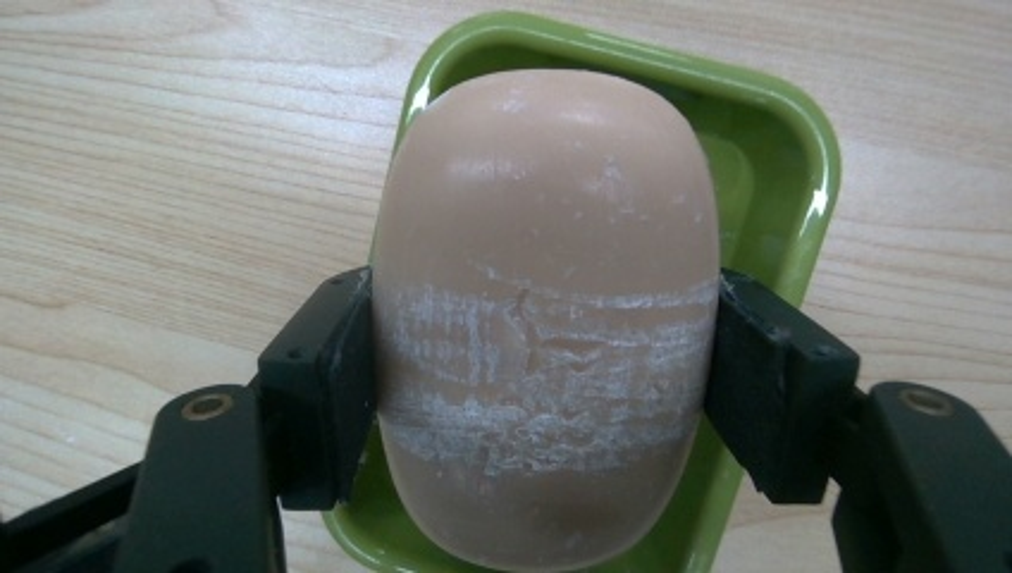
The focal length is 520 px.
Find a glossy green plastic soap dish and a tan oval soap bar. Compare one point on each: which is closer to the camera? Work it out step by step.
Glossy green plastic soap dish: pixel (760, 125), depth ≈ 11.0 cm
Tan oval soap bar: pixel (545, 251), depth ≈ 6.4 cm
Comparison: 6.4 < 11.0
Closer: tan oval soap bar
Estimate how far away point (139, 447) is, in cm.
16.1
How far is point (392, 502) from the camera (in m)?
0.129
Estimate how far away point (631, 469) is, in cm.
7.4
